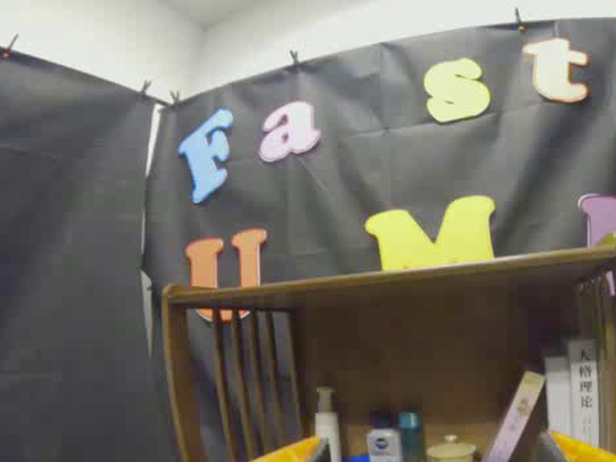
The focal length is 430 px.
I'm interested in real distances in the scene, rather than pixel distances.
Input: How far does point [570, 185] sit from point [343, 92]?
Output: Around 32.1 in
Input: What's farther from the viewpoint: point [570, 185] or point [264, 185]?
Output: Point [264, 185]
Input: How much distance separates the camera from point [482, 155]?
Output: Around 42.7 in
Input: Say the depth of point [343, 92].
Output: Around 54.3 in
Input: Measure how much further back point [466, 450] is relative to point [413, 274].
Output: Around 6.6 in
